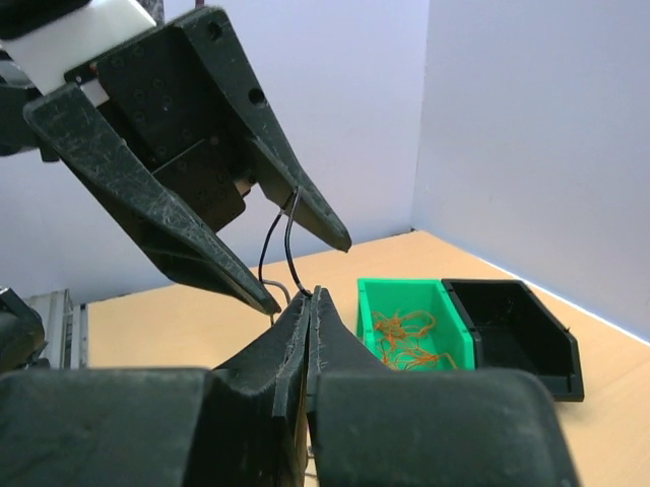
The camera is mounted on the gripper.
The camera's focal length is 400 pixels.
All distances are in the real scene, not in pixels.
pixel (446,246) to pixel (112,55) dist - 80cm.
pixel (112,55) distance from lens - 16cm.
Euclidean pixel (420,31)–pixel (8,251) - 84cm.
pixel (225,320) vs pixel (420,31) closest - Pixel (225,320).
